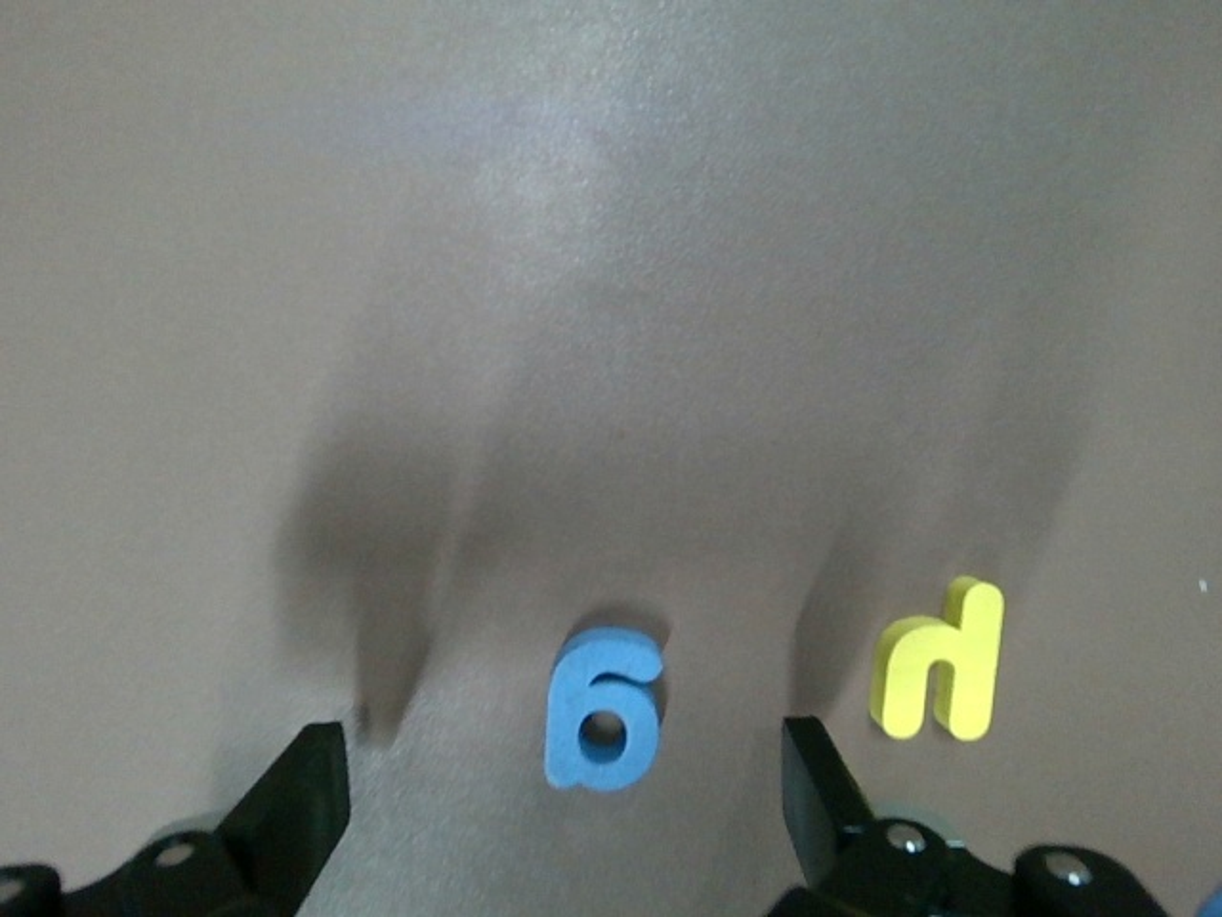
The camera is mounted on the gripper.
Planning a pinch grasp on the small blue letter located at 604,669: how wide is it?
A) 2 cm
B) 1 cm
A
The small blue letter located at 604,669 — real length?
A) 3 cm
B) 5 cm
A
If I'm looking through this camera, how far away is the small blue letter located at 604,669?
A) 15 cm
B) 8 cm
A
Straight-line distance, the yellow letter located at 965,640 to the small blue letter located at 604,669?
A) 4 cm
B) 2 cm
C) 7 cm
D) 1 cm
C
how far away is the yellow letter located at 965,640 from the camera in this shot
A) 3 cm
B) 15 cm
C) 7 cm
D) 2 cm
B
